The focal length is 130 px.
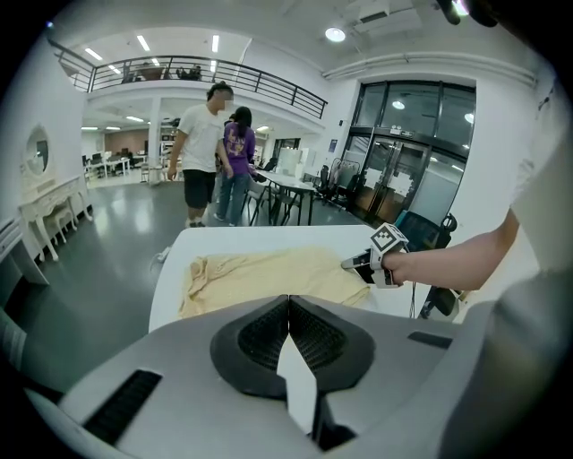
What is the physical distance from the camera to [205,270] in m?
0.26

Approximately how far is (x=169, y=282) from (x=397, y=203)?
4.26m

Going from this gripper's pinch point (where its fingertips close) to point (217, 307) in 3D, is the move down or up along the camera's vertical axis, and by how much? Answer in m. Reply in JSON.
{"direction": "down", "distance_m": 0.100}

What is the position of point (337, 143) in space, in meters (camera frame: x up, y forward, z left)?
(2.909, 4.077, -1.678)

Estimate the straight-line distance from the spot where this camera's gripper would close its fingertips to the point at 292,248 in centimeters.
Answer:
35.5

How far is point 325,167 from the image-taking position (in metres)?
3.84

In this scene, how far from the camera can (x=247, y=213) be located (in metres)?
2.46

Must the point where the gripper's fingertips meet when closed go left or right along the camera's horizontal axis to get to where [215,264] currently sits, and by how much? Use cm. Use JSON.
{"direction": "left", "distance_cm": 17.0}

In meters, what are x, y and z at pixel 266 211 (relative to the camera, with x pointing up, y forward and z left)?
(0.353, 2.726, 0.445)

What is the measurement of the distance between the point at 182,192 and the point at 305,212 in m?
3.08

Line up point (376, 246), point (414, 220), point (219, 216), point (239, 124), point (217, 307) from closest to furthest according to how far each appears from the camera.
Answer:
1. point (217, 307)
2. point (376, 246)
3. point (414, 220)
4. point (239, 124)
5. point (219, 216)

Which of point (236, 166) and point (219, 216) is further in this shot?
point (219, 216)

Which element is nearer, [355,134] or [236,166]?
[236,166]

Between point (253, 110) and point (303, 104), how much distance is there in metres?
1.83

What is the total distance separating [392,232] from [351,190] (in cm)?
390.1

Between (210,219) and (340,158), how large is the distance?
14.799 feet

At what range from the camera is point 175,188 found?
2.83m

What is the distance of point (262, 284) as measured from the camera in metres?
0.32

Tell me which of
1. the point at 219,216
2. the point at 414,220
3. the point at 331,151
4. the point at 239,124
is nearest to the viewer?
the point at 414,220

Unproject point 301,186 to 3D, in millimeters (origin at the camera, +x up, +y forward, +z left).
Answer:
(620, 1926, -191)

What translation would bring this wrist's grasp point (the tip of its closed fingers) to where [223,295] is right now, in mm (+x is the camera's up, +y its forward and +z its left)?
(-86, 139, 142)

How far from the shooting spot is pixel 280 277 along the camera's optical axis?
1.166 feet

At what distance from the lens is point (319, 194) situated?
4.71 meters

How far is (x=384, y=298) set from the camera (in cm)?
36.5

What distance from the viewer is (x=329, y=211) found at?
12.720 ft

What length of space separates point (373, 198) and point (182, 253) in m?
4.38

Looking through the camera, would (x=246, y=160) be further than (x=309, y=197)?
No
